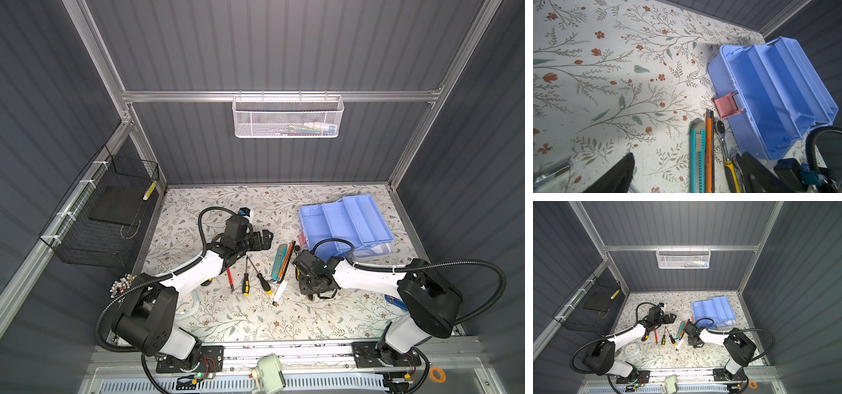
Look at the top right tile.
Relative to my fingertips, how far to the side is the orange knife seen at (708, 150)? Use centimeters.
4.6 centimeters to the right
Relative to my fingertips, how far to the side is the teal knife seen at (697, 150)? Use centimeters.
2.1 centimeters to the right
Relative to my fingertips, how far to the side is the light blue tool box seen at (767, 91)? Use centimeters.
20.4 centimeters to the right
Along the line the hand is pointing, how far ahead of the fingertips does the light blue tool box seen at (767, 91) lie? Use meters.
0.186 meters
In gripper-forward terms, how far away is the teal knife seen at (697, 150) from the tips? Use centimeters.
8.5 centimeters
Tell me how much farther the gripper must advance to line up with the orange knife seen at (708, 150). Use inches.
3.7 inches
